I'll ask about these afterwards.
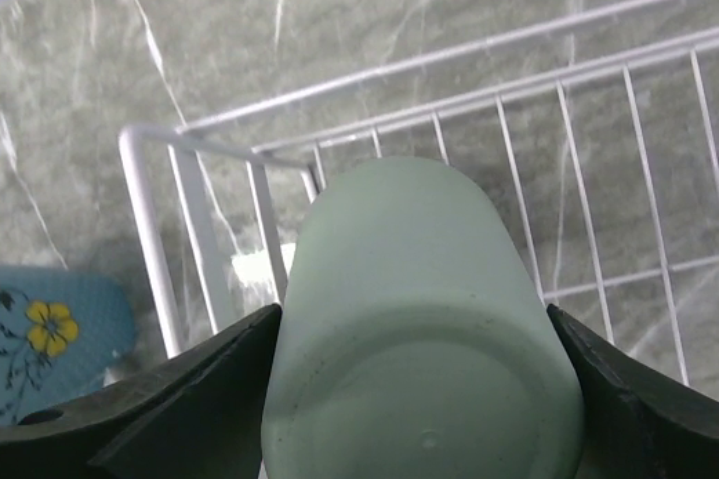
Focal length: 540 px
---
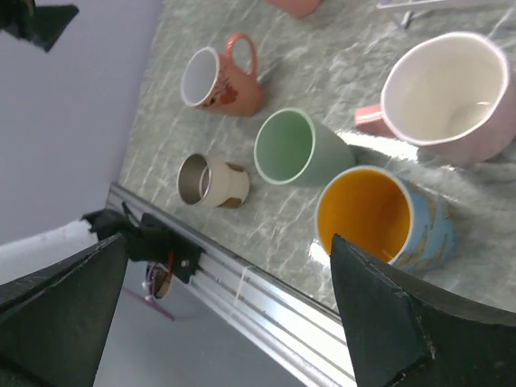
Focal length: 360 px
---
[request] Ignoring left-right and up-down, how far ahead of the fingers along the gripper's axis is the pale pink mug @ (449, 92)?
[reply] About 0.197 m.
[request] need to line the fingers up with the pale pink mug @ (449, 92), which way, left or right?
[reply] Right.
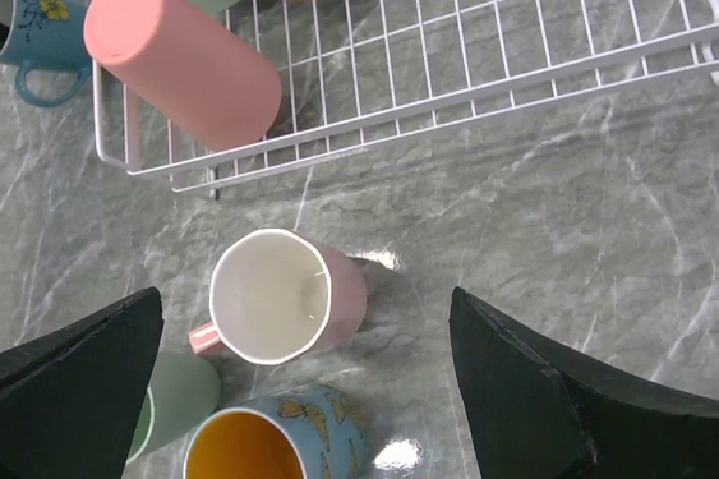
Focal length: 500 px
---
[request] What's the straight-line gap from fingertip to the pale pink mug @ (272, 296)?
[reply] About 0.227 m.
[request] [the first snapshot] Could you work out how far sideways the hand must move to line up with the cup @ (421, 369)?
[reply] 0.004 m to the right.
